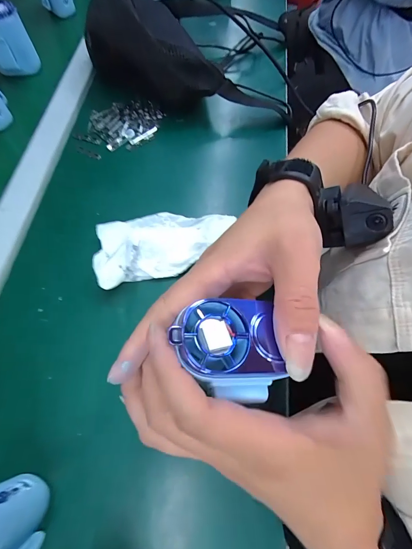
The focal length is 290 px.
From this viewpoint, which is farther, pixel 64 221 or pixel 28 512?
pixel 64 221

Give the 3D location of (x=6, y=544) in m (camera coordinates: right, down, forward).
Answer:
(-0.121, 0.163, 0.174)

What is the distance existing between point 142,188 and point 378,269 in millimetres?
303

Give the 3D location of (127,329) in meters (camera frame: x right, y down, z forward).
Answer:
(-0.080, 0.055, 0.286)

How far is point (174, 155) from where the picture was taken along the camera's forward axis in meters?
0.382

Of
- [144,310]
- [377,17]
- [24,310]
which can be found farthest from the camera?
[377,17]

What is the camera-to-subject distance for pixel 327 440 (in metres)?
0.140

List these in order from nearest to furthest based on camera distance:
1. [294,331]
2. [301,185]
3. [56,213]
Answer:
1. [294,331]
2. [301,185]
3. [56,213]

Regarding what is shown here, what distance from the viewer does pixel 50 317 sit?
27.9cm

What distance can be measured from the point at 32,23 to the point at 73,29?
0.107 meters

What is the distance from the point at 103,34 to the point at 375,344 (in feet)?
1.438

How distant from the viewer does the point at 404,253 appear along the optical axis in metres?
0.172

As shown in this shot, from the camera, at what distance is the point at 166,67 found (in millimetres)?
326

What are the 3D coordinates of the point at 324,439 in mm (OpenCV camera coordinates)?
(54, 76, 140)

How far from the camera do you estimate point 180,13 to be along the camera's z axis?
1.381 feet

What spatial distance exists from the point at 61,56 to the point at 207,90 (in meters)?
0.420

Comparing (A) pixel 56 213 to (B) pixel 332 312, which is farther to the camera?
(A) pixel 56 213

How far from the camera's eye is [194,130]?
1.271ft

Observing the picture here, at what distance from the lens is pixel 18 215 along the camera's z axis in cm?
33.3

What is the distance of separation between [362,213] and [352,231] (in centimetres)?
1.2

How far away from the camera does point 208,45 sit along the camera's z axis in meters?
0.437

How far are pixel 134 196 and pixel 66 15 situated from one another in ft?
1.374

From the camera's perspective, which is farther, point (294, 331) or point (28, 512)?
point (28, 512)
